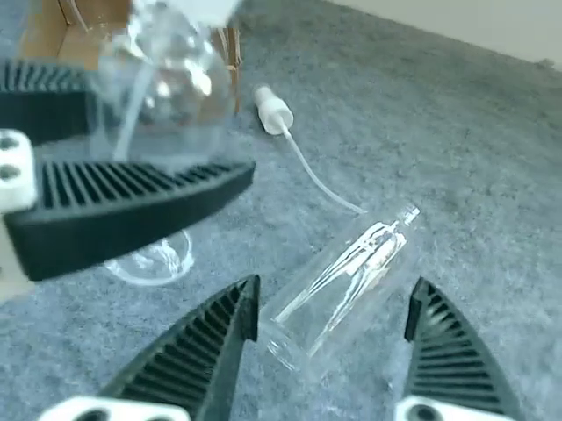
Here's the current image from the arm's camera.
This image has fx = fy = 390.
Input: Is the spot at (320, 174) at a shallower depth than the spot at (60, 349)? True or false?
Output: False
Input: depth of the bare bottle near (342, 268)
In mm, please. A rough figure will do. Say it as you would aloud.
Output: Two hundred thirty-one millimetres
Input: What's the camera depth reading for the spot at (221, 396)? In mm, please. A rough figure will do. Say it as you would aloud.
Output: Ninety millimetres
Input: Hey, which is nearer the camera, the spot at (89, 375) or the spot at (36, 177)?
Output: The spot at (36, 177)
